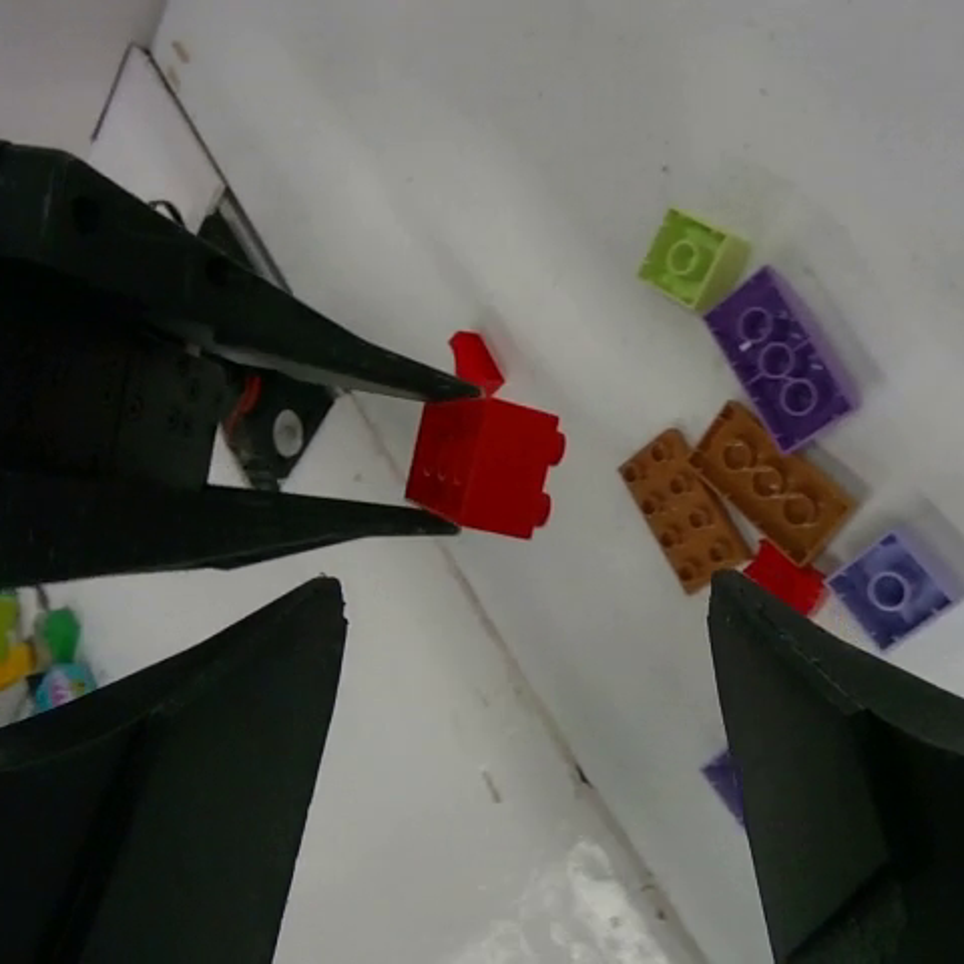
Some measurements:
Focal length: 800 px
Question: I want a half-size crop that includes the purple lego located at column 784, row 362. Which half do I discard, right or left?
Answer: left

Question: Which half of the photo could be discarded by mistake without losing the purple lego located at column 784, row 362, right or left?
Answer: left

